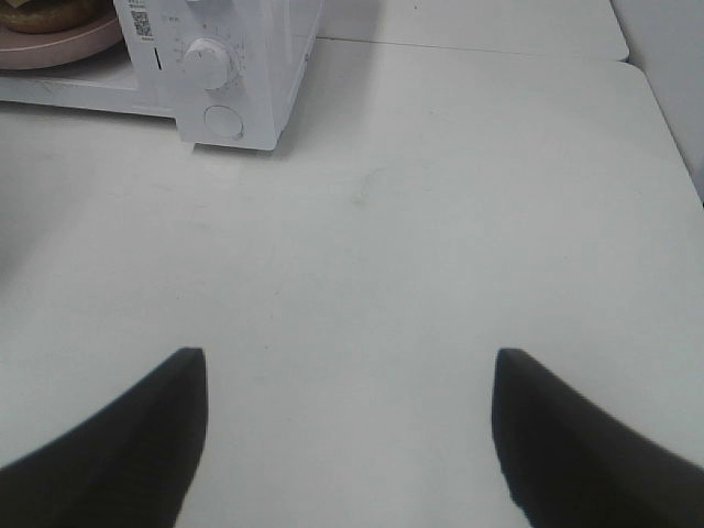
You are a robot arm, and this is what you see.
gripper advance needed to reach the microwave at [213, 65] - 365 mm
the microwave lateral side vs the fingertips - left
